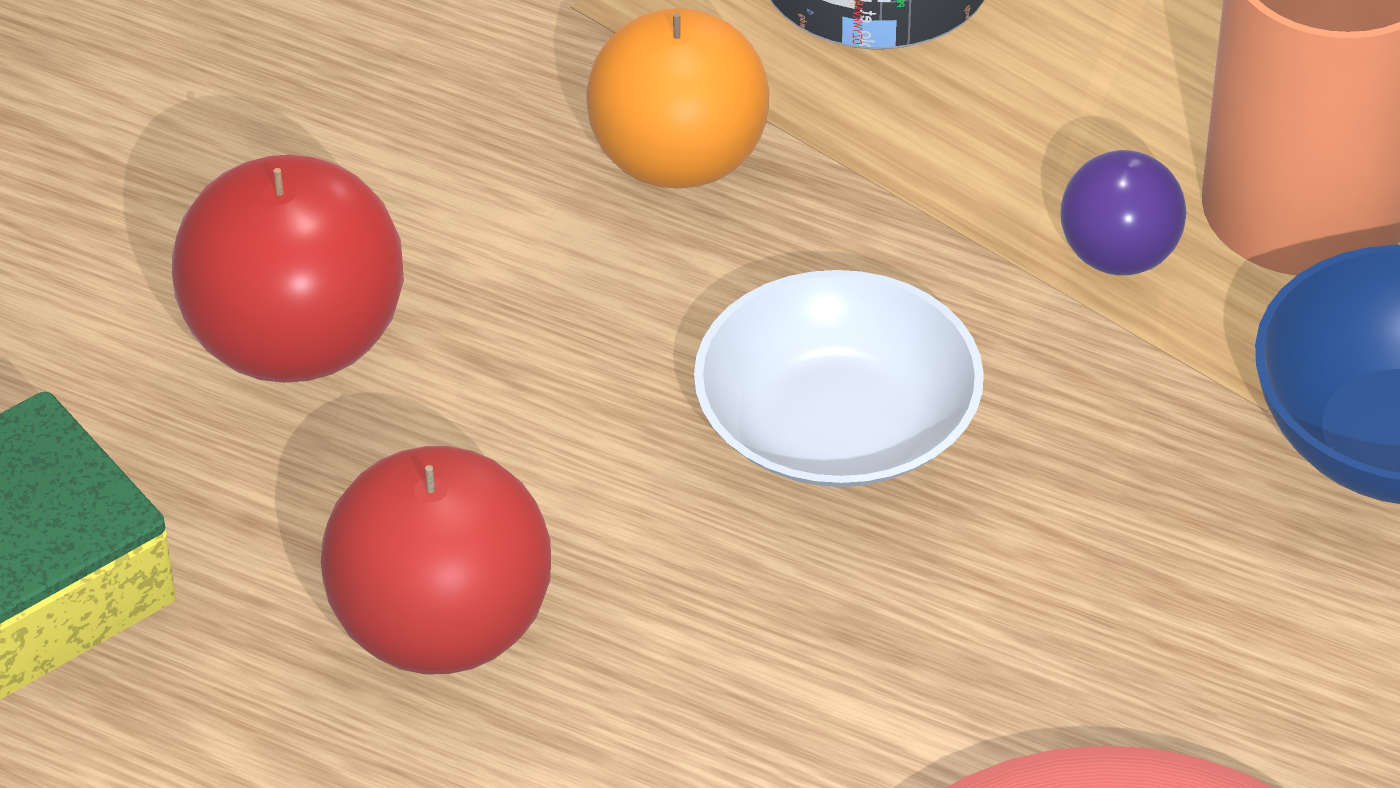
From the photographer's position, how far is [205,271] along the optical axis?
141.0 centimetres

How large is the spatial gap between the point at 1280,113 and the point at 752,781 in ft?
0.960

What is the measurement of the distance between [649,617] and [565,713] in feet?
0.154

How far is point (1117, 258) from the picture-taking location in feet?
4.789

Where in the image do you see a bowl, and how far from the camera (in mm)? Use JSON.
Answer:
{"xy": [838, 377], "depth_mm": 1447}

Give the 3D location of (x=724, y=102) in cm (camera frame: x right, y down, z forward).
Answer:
(0.8, -10.0, 147.5)

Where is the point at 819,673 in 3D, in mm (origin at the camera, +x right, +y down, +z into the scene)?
(38, 89, 1366)

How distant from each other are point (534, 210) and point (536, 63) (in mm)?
75

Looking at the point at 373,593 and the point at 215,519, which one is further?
the point at 215,519

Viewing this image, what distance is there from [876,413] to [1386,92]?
0.199 m

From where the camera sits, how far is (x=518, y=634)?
53.03 inches

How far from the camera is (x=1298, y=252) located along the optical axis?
4.837ft

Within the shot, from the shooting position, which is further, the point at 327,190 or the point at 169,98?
the point at 169,98

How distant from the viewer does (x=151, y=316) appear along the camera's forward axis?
147.4 cm

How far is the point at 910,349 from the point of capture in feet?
4.754

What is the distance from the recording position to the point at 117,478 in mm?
1369

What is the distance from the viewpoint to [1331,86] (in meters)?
1.416

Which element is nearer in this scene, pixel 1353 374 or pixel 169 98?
pixel 1353 374
